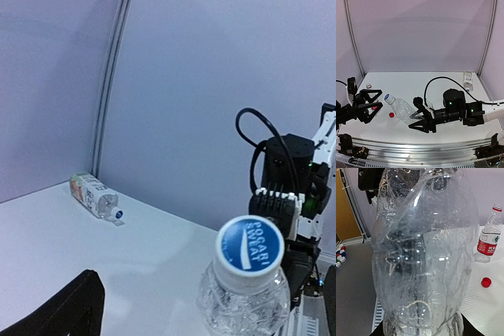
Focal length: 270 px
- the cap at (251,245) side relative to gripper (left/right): right
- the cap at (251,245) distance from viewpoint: 11.1 centimeters
